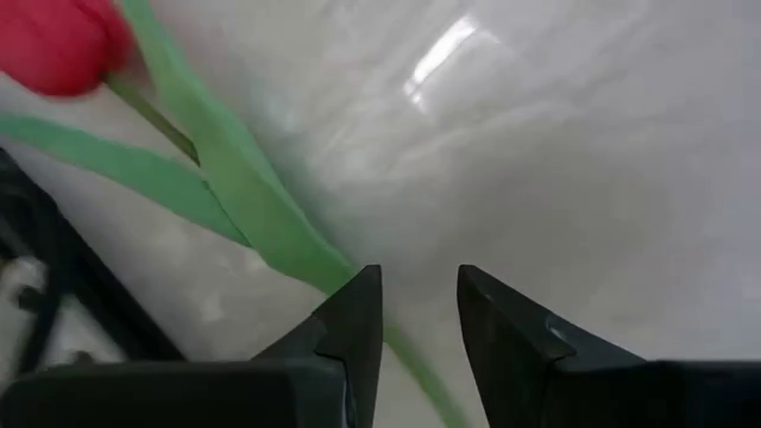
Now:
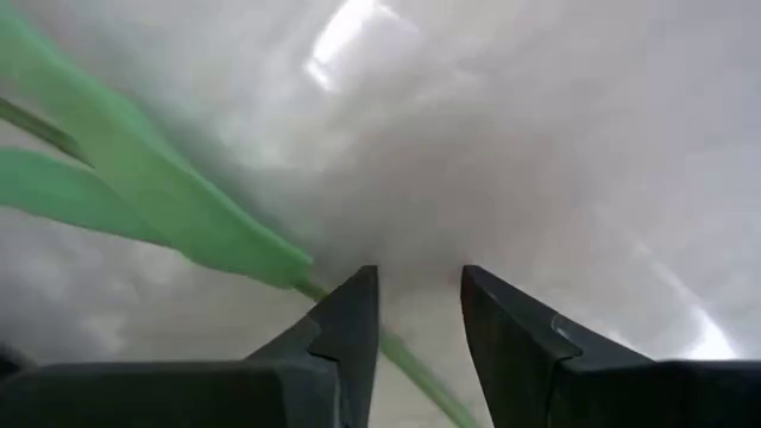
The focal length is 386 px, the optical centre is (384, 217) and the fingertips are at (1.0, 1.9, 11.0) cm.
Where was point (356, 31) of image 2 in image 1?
[455, 54]
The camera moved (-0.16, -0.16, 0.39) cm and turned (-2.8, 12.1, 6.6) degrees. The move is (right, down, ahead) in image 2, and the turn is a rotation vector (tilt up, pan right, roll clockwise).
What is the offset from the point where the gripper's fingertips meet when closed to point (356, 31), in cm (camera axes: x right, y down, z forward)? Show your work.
Match in image 1: (455, 54)
Lens distortion: small
With the camera's turn undone = (455, 54) rotated by (2.8, -12.1, -6.6) degrees = (353, 31)
Parallax in x = 353 − 356 = -3 px, too small to triangulate
Depth ≈ 9.6 cm
Right of the camera = (x − centre x) × depth / focal length = (356 − 384) × 9.6 / 386 = -0.7 cm
Down from the camera = (y − centre y) × depth / focal length = (31 − 217) × 9.6 / 386 = -4.6 cm
Offset = (right, down, depth) − fingertips = (-0.7, -4.6, 9.6) − (1.0, 1.9, 11.0) = (-1.7, -6.5, -1.4) cm
Between the fingers? no
